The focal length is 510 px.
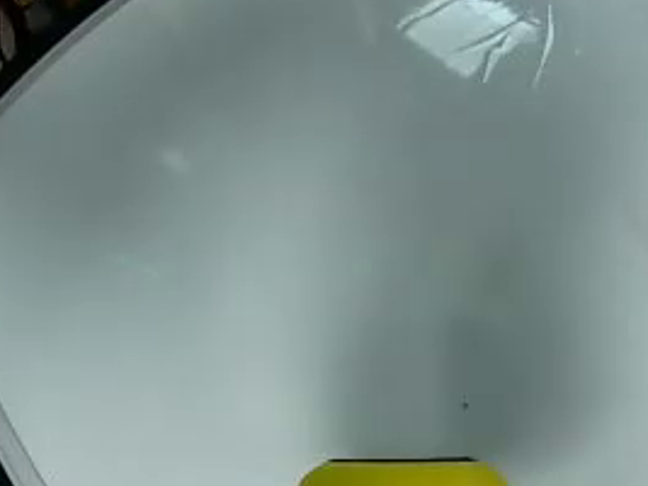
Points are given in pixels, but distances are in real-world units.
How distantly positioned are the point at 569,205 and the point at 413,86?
85mm

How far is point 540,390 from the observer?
6.65 inches

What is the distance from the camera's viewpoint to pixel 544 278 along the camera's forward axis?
183 mm

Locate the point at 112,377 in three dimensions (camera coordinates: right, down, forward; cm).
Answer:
(-9.0, 5.1, 19.8)

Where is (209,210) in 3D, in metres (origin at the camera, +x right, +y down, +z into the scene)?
(-0.048, -0.015, 0.215)

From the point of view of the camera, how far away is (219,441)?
0.595 feet

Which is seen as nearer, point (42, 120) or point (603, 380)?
point (603, 380)

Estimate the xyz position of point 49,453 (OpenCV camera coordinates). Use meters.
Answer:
(-0.127, 0.084, 0.192)

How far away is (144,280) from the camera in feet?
0.687

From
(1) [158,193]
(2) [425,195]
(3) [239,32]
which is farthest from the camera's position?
(3) [239,32]

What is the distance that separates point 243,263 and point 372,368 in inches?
2.60

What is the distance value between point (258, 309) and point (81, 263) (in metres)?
0.092

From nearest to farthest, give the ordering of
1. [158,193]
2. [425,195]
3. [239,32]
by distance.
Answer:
[425,195], [158,193], [239,32]

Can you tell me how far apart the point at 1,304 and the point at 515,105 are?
0.851 feet

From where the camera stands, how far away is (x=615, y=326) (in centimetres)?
17.2

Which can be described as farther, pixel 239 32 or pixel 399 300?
pixel 239 32

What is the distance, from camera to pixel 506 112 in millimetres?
210

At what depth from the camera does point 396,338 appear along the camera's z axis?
184 millimetres

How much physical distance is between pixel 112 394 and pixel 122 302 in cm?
3.9

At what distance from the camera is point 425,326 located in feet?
0.603

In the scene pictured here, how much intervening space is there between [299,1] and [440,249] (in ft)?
0.512

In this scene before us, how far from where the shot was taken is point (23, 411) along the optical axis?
0.658 ft

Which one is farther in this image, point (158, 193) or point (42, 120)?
point (42, 120)
